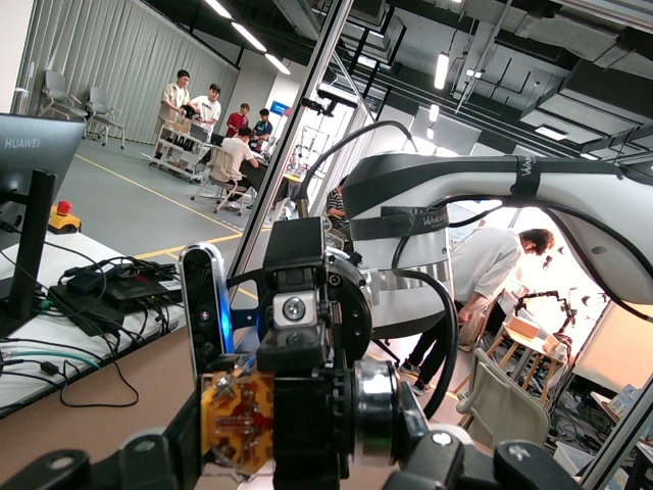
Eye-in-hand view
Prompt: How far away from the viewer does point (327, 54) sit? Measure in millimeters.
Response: 1067 millimetres

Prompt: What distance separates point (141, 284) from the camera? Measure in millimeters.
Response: 1110 millimetres

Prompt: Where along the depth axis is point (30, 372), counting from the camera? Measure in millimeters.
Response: 734 millimetres

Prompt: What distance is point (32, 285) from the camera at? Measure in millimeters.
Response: 851 millimetres

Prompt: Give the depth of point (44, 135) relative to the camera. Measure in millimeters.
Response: 843 millimetres

